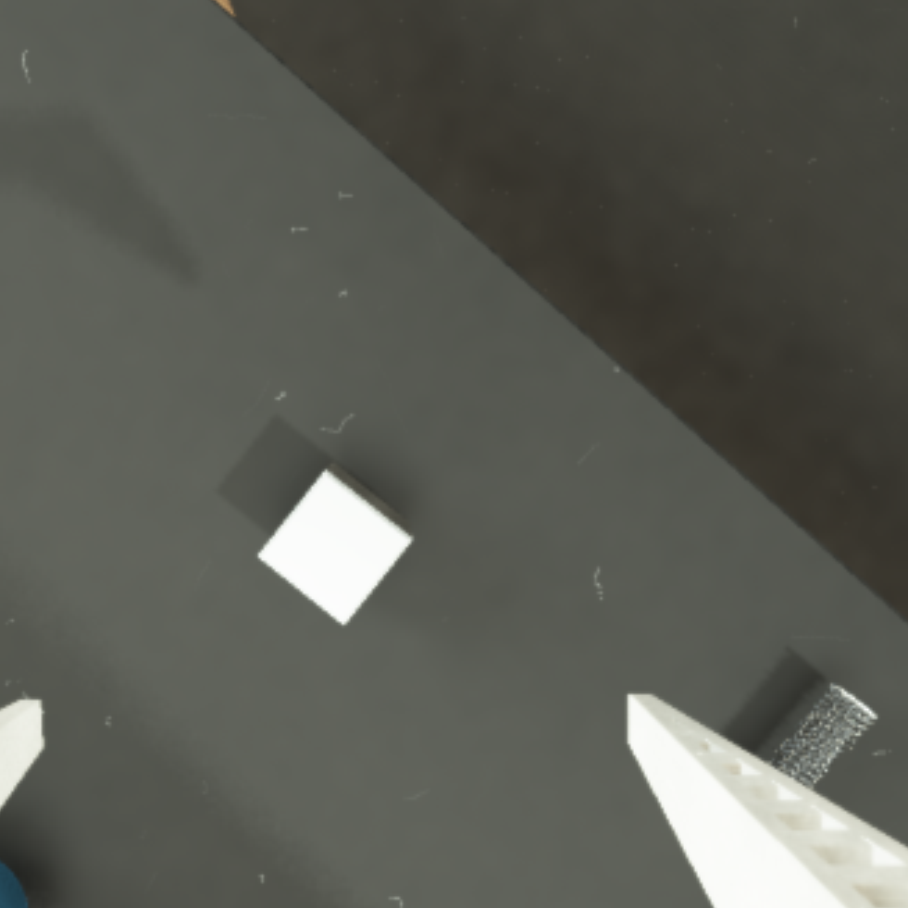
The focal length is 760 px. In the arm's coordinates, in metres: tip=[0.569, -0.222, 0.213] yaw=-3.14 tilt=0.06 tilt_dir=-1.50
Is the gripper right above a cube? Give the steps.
Cube: pixel (337, 542)
Spot straight below the gripper: (362, 548)
Gap right in the image ≈ -0.010 m
Gap up in the image ≈ 0.003 m
Image right, in the arm's axes = (cos(yaw), sin(yaw)) = (cos(-3.14), sin(-3.14)) = (-1.000, -0.002)
Image up, in the arm's axes = (-sin(yaw), cos(yaw)) = (0.002, -1.000)
Move = gap right × image right + gap up × image up = -0.010 × (-1.000, -0.002) + 0.003 × (0.002, -1.000) = (0.010, -0.003) m
Goal = tip + move = (0.569, -0.222) + (0.010, -0.003) = (0.579, -0.225) m
Length of the move = √(0.010² + (-0.003)²) = 0.010 m
Lined up (within 0.02 m)? 0.010 < 0.02, so yes
